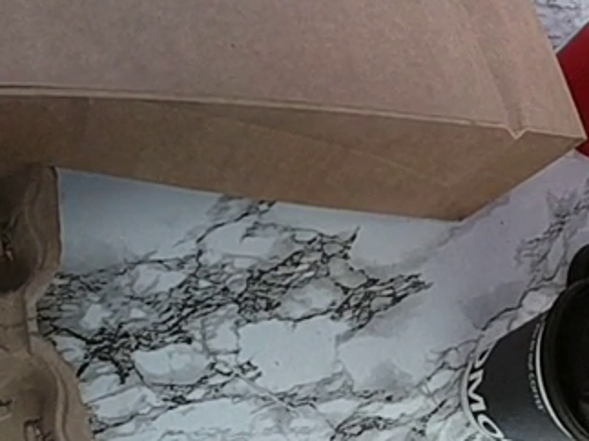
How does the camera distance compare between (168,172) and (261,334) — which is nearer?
(168,172)

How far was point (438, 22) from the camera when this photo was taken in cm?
28.9

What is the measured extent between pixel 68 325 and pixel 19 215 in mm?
64

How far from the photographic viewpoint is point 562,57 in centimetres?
45.5

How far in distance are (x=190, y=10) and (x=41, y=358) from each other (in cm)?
17.0

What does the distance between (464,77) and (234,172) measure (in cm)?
12.4

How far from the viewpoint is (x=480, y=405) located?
1.104ft

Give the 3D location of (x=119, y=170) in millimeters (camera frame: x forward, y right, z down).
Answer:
(304, -89, -25)

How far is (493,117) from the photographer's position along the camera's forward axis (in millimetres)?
274

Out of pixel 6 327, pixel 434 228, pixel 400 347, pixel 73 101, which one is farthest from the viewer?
pixel 434 228

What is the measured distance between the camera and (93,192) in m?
0.345

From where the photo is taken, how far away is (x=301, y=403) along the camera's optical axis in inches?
13.08

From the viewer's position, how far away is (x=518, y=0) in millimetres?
330

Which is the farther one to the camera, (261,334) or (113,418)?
(261,334)

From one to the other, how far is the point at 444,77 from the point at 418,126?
29 millimetres

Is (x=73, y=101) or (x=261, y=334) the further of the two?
(x=261, y=334)

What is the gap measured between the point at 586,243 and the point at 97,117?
359 mm

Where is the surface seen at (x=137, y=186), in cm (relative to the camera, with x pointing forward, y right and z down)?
(35.3, -9.2, -1.9)

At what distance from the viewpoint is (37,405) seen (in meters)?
0.287

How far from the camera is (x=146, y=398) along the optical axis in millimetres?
311

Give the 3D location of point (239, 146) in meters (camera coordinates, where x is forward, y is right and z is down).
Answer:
(0.285, -0.025, -0.034)

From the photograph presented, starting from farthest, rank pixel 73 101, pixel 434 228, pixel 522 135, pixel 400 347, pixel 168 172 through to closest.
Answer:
pixel 434 228, pixel 400 347, pixel 168 172, pixel 522 135, pixel 73 101

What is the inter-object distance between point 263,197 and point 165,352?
10.1 cm
